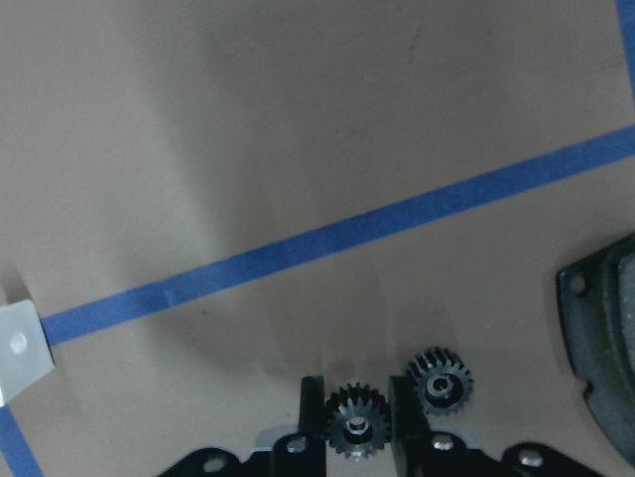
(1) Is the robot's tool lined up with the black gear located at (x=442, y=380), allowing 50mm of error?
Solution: yes
